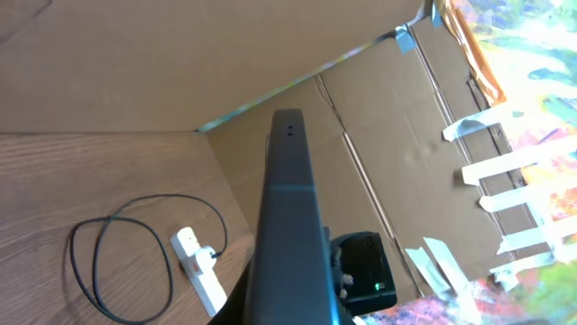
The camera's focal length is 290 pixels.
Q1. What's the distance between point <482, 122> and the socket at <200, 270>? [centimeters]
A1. 88 cm

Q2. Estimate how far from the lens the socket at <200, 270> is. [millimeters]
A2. 626 mm

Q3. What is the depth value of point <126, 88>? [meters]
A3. 0.48 m

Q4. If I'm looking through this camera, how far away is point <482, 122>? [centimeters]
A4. 87 cm

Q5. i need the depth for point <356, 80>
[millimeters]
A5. 921 mm

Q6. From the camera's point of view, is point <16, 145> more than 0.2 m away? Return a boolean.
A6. true

